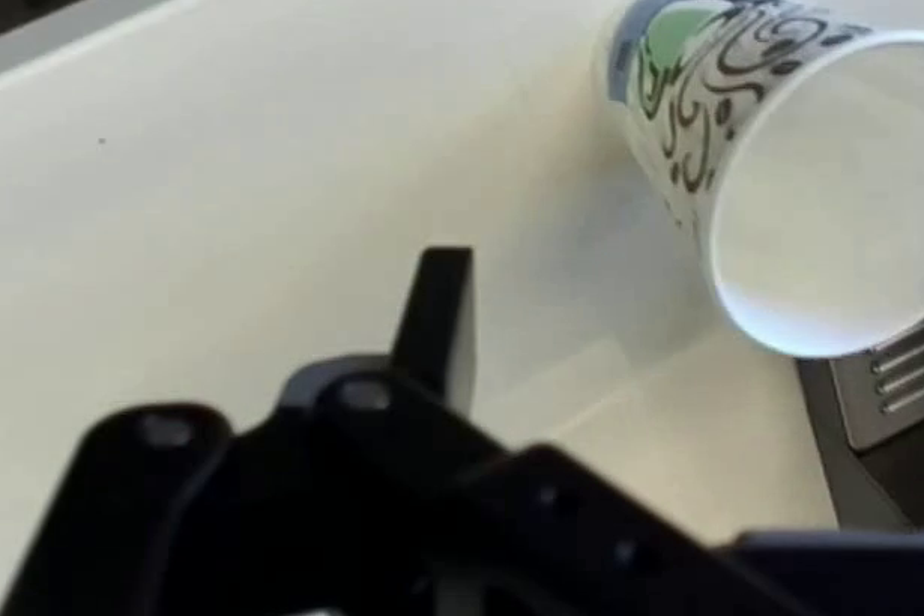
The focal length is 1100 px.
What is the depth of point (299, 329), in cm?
37.1
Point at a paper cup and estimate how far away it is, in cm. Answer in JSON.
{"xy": [824, 131], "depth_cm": 33.0}
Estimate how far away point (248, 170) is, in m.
0.340
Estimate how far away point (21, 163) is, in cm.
31.6
